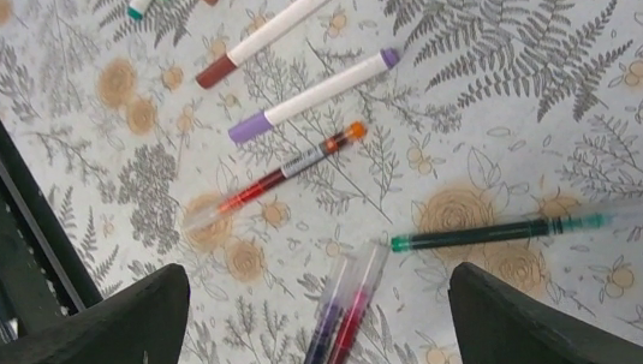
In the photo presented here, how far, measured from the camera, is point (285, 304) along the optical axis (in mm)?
334

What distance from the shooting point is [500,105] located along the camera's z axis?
0.300 meters

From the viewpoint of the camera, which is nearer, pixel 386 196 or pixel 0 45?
pixel 386 196

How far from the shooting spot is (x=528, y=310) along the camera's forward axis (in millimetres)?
102

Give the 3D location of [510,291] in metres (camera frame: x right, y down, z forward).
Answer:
(0.042, 0.025, 0.115)

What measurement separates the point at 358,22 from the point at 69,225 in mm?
280

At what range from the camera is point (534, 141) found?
0.290m

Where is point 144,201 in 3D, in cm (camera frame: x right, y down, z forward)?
(-13.4, 1.5, 39.4)

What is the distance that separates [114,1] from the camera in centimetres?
43.6

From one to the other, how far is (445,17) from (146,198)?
0.811ft

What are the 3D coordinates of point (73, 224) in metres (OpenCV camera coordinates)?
(-0.201, 0.034, 0.419)

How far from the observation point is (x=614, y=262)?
0.264m

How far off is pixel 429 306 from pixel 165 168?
21.8 centimetres

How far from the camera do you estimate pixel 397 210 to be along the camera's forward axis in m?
0.315

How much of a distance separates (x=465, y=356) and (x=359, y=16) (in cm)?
26.2

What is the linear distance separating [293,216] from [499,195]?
0.129m

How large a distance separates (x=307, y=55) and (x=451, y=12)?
97 millimetres

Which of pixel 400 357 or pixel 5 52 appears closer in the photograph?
pixel 400 357

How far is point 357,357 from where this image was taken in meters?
0.310

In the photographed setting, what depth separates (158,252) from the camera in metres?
0.381

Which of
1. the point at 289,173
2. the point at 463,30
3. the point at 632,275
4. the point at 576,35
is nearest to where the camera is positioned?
the point at 632,275

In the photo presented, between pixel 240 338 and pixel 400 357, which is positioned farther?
pixel 240 338

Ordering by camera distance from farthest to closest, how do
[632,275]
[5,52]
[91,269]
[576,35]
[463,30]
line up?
[5,52]
[91,269]
[463,30]
[576,35]
[632,275]
